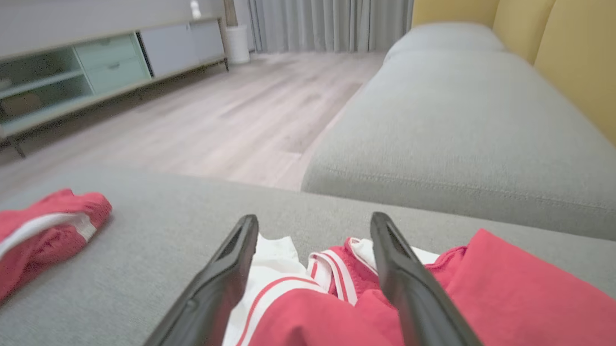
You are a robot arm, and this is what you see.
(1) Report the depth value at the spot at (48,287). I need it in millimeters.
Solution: 249 mm.
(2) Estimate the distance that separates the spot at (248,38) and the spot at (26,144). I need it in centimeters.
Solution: Estimated: 272.5 cm.
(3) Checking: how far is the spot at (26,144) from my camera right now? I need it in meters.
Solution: Depth: 1.675 m.
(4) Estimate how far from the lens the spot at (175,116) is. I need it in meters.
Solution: Approximately 1.854 m.
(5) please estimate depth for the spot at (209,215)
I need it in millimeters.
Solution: Around 334 mm.
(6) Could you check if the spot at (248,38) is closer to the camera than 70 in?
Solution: No
